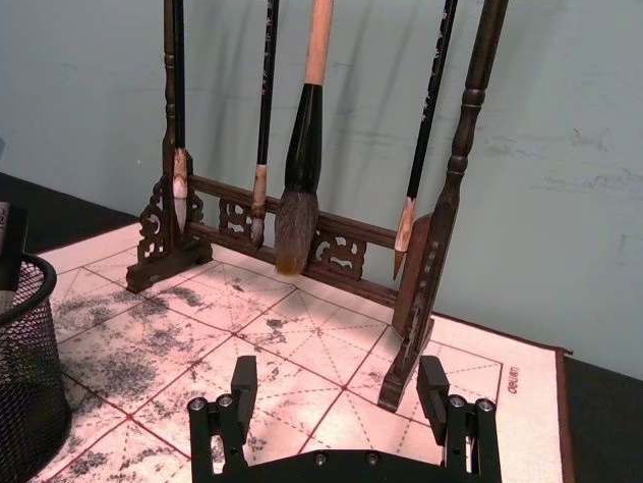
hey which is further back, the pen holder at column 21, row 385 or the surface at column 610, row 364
The surface at column 610, row 364.
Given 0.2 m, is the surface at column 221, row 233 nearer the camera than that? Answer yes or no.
No.
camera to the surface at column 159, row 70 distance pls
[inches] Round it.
19 in.
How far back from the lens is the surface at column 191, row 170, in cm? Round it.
37 cm.
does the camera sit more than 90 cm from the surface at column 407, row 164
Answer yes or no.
No.
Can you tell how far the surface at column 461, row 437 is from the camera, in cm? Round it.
13 cm.
